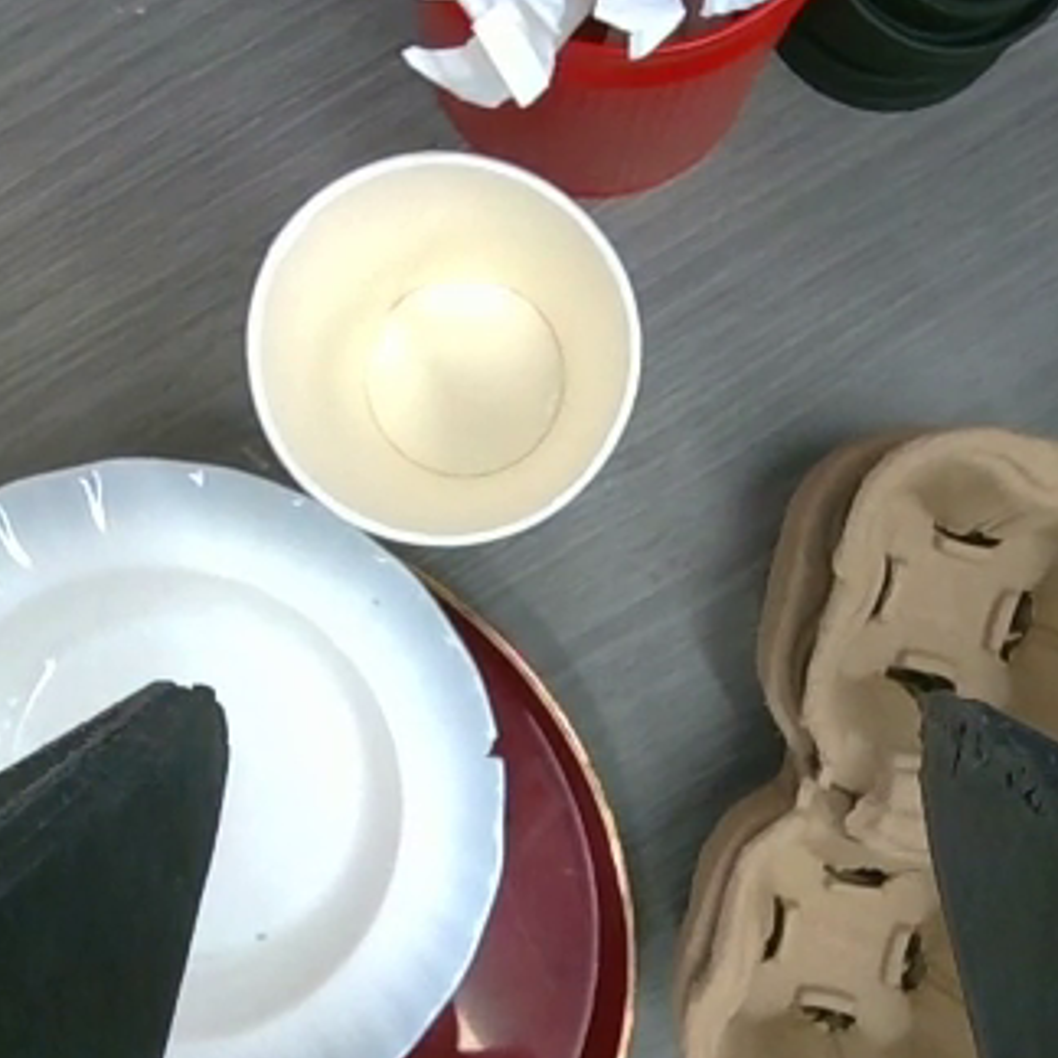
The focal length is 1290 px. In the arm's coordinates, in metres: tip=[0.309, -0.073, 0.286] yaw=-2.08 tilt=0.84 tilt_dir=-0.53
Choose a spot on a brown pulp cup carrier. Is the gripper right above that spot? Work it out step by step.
Brown pulp cup carrier: pixel (997, 563)
Going straight down, the gripper lands at: (548, 573)
Gap right in the image ≈ 0.135 m
Gap up in the image ≈ 0.006 m
Image right, in the arm's axes = (cos(yaw), sin(yaw)) = (cos(-2.08), sin(-2.08)) = (-0.487, -0.873)
Image up, in the arm's axes = (-sin(yaw), cos(yaw)) = (0.873, -0.487)
Move = gap right · image right + gap up · image up = 0.135 · (-0.487, -0.873) + 0.006 · (0.873, -0.487) = (-0.061, -0.121) m
New position = tip + move = (0.309, -0.073) + (-0.061, -0.121) = (0.248, -0.194) m
Distance to move = √((-0.061)² + (-0.121)²) = 0.136 m
Lined up (within 0.02 m)? 0.136 ≥ 0.02, so no
